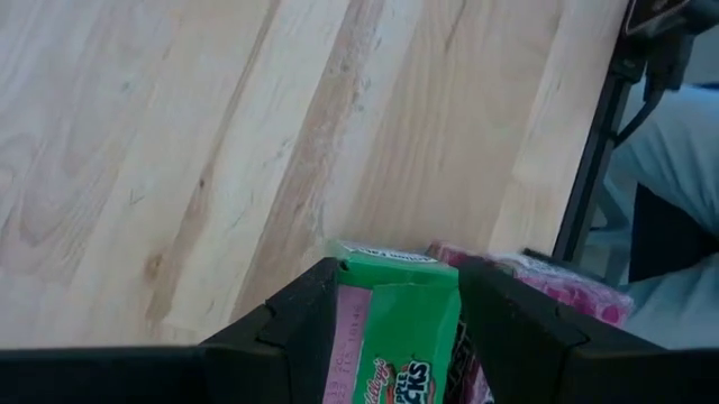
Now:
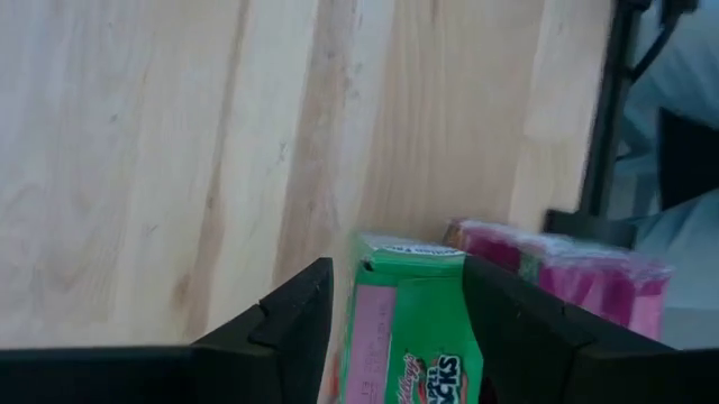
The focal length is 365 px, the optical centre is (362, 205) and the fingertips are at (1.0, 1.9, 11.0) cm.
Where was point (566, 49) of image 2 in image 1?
[561, 106]
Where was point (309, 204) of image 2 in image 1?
[297, 204]
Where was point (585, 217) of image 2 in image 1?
[559, 260]
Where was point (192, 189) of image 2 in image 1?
[186, 169]
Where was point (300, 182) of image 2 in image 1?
[293, 181]
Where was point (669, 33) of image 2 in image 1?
[651, 107]
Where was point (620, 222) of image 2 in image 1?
[592, 271]
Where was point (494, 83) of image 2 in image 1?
[493, 123]
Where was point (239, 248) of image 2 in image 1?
[220, 235]
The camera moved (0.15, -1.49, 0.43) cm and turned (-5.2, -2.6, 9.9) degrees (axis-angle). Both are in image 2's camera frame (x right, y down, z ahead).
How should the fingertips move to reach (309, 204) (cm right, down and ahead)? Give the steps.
Match in image 1: (297, 204)
Lens distortion: small
Without the rotation = (297, 204) rotated by (5.2, 2.6, -9.9) degrees = (312, 181)
Parallax in y = 181 - 204 = -23 px
Pixels from centre = 181 - 205 = -24 px
Depth = (focal length * move down - pixels from centre * move ahead) / parallax = (365 * (-1.49) - (-24) * 0.43) / (-23) = (-543.85 - (-10.32)) / (-23) = -533.53 / (-23) = 23.2 cm
Right of the camera = (x - centre x) * depth / focal length = (309 - 362) * 23.2 / 365 = -3.4 cm
Down from the camera = (y - centre y) * depth / focal length = (204 - 205) * 23.2 / 365 = -0.1 cm
From the fingertips = (right, down, depth) - fingertips = (-3.4, -0.1, 23.2) - (1.0, 1.9, 11.0) = (-4.4, -2.0, 12.2) cm
If I closed now, would that point be between the fingertips? no
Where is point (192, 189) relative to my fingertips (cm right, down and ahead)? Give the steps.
Match in image 1: (186, 169)
Lens distortion: small
Without the rotation = (186, 169) rotated by (5.2, 2.6, -9.9) degrees = (198, 166)
Parallax in y = 166 - 189 = -23 px
Pixels from centre = 166 - 205 = -39 px
Depth = (focal length * move down - pixels from centre * move ahead) / parallax = (365 * (-1.49) - (-39) * 0.43) / (-23) = (-543.85 - (-16.77)) / (-23) = -527.08 / (-23) = 22.9 cm
Right of the camera = (x - centre x) * depth / focal length = (192 - 362) * 22.9 / 365 = -10.7 cm
Down from the camera = (y - centre y) * depth / focal length = (189 - 205) * 22.9 / 365 = -1.0 cm
From the fingertips = (right, down, depth) - fingertips = (-10.7, -1.0, 22.9) - (1.0, 1.9, 11.0) = (-11.7, -2.9, 11.9) cm
If I closed now, would that point be between the fingertips? no
